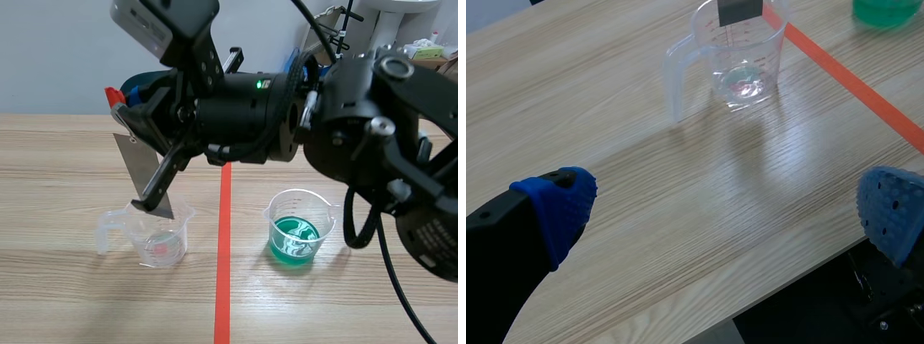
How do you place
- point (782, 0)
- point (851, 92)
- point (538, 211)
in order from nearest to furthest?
1. point (538, 211)
2. point (782, 0)
3. point (851, 92)

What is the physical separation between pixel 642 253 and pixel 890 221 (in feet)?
0.784

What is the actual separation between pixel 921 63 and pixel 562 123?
16.14 inches

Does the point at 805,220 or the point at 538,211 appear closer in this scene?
the point at 538,211

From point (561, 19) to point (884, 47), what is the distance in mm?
468

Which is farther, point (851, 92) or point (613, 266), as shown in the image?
point (851, 92)

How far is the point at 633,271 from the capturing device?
0.289 m

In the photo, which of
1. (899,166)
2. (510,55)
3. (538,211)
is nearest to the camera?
(538,211)

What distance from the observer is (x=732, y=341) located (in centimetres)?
68.4

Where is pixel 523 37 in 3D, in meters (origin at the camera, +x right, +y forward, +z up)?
(-0.269, 0.519, 0.212)

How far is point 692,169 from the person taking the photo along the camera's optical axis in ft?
1.089

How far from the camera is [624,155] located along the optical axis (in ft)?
1.172

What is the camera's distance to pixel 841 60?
0.370m

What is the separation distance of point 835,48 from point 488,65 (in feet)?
1.602

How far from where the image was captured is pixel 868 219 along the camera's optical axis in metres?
0.097

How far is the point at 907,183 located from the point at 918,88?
31.7 centimetres

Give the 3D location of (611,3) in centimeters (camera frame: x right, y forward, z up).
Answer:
(-13.2, 52.2, 26.7)

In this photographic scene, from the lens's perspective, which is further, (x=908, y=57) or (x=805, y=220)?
(x=908, y=57)

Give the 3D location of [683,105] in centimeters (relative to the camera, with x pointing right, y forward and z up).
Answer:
(-1.3, 37.8, 7.6)

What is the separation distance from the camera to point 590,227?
1.047 feet

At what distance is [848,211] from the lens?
279 millimetres

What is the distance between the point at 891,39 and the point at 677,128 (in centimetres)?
26.6

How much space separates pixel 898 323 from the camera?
0.407 meters
